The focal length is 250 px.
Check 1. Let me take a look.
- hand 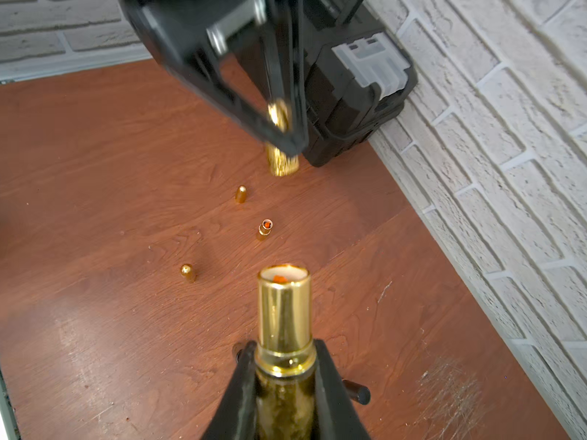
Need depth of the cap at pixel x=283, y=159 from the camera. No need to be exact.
6 inches
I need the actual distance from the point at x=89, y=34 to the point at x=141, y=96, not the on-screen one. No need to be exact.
7 inches
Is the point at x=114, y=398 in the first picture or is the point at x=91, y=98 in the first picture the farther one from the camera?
The point at x=91, y=98 in the first picture
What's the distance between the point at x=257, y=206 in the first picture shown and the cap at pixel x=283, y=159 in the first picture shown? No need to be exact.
12 inches
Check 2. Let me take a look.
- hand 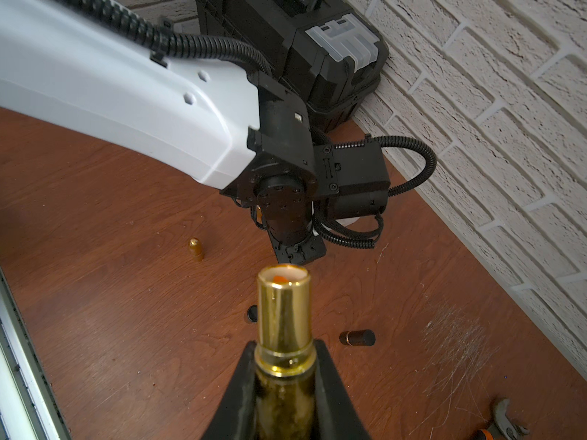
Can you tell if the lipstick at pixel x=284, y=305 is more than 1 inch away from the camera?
Yes
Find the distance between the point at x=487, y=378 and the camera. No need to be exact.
18 inches
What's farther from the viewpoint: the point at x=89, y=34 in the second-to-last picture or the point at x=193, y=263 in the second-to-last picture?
The point at x=89, y=34 in the second-to-last picture
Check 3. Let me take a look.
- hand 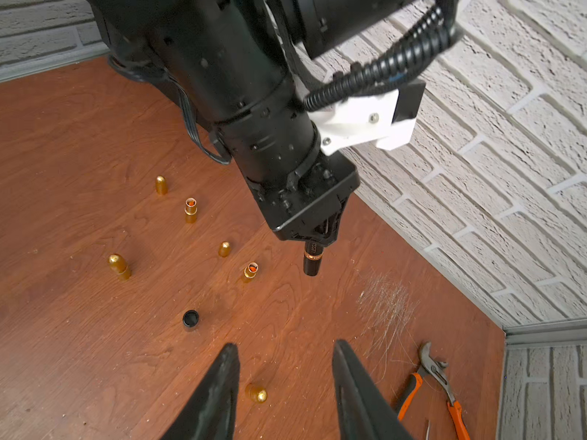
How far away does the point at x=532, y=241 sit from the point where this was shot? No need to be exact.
19 inches
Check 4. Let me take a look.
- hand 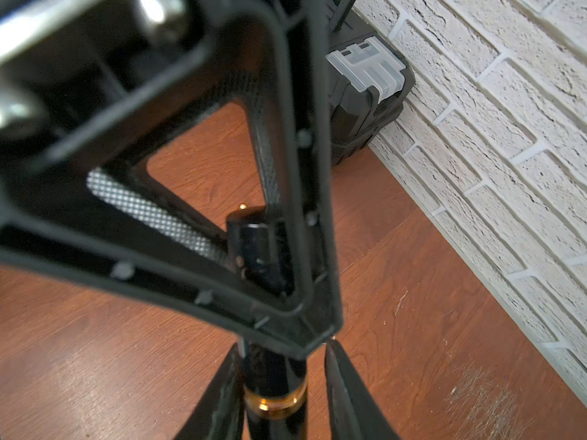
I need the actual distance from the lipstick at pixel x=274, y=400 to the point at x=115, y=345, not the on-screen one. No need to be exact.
14 inches
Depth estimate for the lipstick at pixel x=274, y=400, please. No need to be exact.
3 inches
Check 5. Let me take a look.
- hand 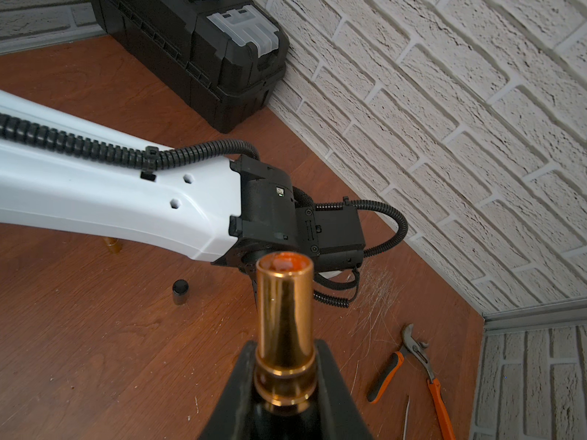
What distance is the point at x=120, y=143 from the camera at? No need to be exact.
6 inches
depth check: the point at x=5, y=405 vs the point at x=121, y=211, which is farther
The point at x=5, y=405
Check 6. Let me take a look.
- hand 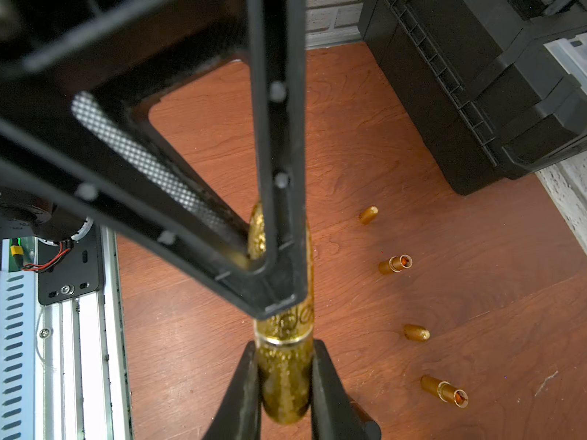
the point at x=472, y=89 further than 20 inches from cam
No
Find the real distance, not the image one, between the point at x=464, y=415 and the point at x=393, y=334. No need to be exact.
5 inches
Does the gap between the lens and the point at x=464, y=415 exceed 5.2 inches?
Yes
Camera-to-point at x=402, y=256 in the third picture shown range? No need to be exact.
23 inches
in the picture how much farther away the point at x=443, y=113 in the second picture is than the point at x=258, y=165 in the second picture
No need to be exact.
14 inches
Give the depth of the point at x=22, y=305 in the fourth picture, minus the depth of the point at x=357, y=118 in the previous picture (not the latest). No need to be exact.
-10 inches
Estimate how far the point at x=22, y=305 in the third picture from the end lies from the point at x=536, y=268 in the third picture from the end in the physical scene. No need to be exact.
32 inches
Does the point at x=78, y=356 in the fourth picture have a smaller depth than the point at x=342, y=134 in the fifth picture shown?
Yes
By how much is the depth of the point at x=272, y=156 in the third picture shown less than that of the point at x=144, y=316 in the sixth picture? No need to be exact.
7 inches
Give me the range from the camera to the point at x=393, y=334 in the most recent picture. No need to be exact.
14 inches
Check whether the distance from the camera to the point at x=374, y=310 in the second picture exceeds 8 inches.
Yes
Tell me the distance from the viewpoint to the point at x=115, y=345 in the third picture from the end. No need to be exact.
13 inches
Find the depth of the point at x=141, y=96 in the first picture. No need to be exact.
18 inches
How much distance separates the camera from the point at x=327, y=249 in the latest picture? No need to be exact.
15 inches
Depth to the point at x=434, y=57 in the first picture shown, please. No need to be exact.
18 inches
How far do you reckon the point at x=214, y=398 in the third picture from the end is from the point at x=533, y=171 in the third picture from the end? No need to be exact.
21 inches
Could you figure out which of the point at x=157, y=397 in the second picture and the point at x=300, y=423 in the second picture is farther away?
The point at x=157, y=397 in the second picture
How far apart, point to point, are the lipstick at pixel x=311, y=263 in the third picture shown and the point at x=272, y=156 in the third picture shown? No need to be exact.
6 inches
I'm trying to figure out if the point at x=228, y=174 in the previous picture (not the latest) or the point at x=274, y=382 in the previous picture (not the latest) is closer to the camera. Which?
The point at x=274, y=382 in the previous picture (not the latest)
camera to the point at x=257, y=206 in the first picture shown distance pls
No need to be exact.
18 inches
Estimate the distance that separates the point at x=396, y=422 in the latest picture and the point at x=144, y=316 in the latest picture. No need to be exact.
14 inches
